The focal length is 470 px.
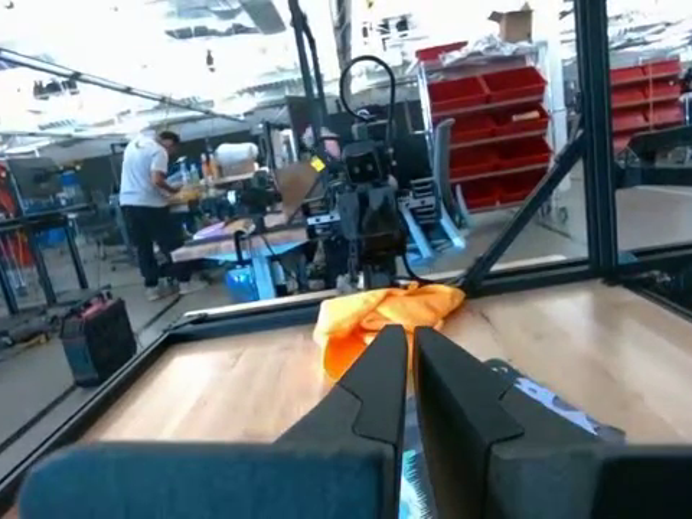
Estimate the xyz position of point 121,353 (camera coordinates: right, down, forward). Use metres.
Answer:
(-1.418, 0.599, 3.006)

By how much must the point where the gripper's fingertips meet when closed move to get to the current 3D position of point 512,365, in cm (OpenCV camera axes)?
(17.7, 10.2, 41.9)

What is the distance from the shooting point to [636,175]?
0.736m

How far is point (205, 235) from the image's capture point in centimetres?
246.8

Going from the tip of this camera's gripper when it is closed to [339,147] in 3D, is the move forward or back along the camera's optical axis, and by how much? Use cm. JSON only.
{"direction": "forward", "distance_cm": 53.9}

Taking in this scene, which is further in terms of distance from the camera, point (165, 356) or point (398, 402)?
point (165, 356)

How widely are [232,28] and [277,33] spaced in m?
0.458

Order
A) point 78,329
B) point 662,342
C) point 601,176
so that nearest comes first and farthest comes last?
point 662,342 → point 601,176 → point 78,329

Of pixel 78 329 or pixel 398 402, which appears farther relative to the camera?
pixel 78 329

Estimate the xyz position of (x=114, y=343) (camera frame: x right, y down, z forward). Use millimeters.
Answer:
(-1446, 529, 2972)

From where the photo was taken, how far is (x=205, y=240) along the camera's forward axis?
239.9 centimetres

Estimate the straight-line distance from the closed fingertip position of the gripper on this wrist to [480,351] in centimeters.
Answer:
50.6

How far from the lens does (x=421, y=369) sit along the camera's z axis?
0.088 meters

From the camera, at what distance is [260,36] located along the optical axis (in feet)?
16.083

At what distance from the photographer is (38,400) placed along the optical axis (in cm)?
272.6

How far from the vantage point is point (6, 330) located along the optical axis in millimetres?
3739

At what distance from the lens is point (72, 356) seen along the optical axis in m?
2.796

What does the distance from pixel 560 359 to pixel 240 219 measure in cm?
218.3

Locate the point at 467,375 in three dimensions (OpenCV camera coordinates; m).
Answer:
(0.020, 0.019, 0.076)

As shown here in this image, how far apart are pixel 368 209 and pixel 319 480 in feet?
1.886

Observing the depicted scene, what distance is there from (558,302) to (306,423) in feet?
2.353

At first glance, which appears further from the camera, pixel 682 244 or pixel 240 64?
pixel 240 64

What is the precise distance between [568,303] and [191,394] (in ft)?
1.804

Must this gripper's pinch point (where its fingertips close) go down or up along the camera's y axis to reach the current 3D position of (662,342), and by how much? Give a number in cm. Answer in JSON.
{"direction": "down", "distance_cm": 7.6}

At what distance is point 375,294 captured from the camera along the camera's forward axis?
0.639 meters

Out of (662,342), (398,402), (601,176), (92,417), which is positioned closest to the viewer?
(398,402)

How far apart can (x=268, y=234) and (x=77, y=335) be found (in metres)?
1.363
